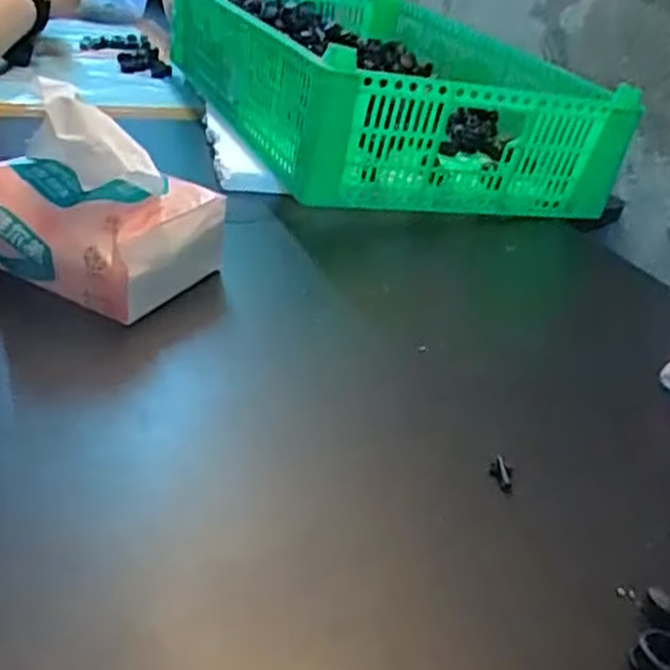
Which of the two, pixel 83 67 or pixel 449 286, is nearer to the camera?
pixel 449 286

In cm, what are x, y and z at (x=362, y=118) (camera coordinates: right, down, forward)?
(2.0, -15.5, 54.4)

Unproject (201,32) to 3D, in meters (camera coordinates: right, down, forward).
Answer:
(-0.143, -0.324, 0.805)

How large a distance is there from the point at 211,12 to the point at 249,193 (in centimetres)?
26.7

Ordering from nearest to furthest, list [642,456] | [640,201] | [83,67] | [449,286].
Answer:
[642,456], [449,286], [640,201], [83,67]

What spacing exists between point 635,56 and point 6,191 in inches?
23.20

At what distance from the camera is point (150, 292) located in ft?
1.363

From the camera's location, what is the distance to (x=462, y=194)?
622 mm

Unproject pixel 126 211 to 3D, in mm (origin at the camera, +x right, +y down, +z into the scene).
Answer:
(-115, -68, 413)

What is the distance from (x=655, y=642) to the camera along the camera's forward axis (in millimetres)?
273

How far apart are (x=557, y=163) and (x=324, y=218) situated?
0.671ft

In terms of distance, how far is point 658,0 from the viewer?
0.686 m

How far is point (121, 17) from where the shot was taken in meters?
1.136

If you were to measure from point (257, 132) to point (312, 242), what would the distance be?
0.152 metres

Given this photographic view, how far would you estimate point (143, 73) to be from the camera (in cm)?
90.8

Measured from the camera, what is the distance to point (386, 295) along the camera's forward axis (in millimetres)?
476

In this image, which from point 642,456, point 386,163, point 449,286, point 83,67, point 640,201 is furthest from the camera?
point 83,67

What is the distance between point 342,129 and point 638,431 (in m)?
0.279

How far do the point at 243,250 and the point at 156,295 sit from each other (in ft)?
0.352

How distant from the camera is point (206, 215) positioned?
1.468 ft

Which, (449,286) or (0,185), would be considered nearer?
(0,185)

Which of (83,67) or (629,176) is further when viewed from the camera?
(83,67)

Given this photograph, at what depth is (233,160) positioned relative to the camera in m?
0.630
